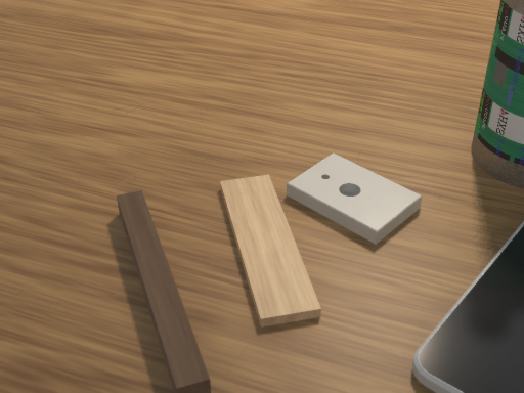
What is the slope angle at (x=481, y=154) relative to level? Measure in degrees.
90
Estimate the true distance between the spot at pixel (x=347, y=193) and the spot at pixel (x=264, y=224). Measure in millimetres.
55
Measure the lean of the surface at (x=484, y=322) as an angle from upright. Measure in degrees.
90
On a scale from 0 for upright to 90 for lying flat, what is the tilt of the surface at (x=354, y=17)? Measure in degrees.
90
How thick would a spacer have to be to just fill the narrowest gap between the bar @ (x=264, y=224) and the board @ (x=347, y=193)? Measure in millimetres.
7
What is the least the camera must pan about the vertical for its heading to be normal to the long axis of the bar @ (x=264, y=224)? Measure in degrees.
78
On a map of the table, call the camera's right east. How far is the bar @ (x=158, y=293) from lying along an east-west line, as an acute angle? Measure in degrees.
71
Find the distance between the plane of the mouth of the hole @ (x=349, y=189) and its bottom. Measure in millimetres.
6
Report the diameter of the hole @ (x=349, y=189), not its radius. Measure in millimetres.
12
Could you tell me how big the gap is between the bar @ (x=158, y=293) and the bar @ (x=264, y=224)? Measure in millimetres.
32
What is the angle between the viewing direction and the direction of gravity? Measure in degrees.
52
